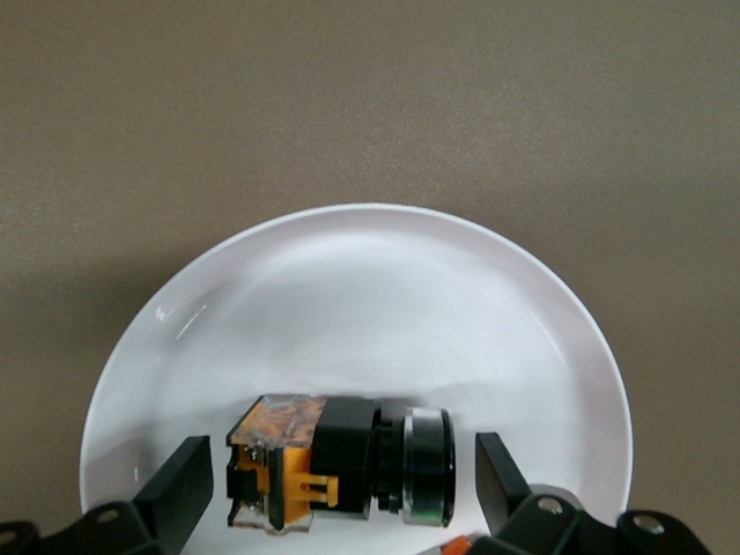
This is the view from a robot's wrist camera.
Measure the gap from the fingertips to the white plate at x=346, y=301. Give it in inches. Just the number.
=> 2.1
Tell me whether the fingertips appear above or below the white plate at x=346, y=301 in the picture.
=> below
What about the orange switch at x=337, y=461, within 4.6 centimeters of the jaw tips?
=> yes
